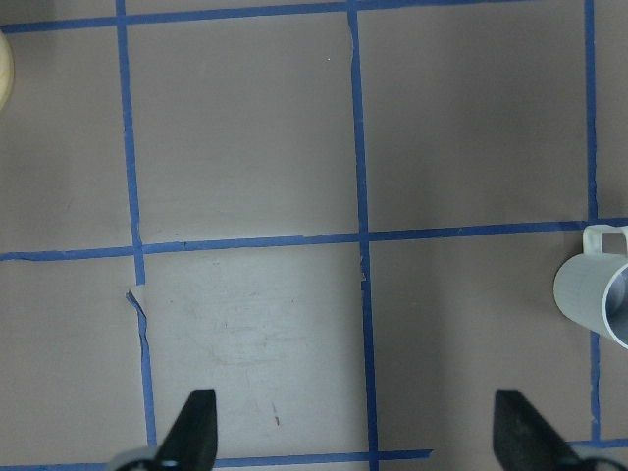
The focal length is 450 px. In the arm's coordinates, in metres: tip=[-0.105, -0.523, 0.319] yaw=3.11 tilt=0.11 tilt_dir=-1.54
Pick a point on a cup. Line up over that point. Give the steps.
Cup: at (590, 284)
Spot straight below the gripper: (333, 288)
Offset right in the image ~ 0.232 m
Offset up in the image ~ 0.009 m
Image right, in the arm's axes = (cos(yaw), sin(yaw)) = (cos(3.11), sin(3.11)) = (-1.000, 0.032)
Image up, in the arm's axes = (-sin(yaw), cos(yaw)) = (-0.032, -1.000)
Move = offset right * image right + offset up * image up = 0.232 * (-1.000, 0.032) + 0.009 * (-0.032, -1.000) = (-0.232, -0.002) m
Target = tip + move = (-0.105, -0.523) + (-0.232, -0.002) = (-0.337, -0.525) m
Length of the move = sqrt((-0.232)**2 + (-0.002)**2) = 0.232 m
Already lined up (within 0.02 m)? 0.232 >= 0.02, so no
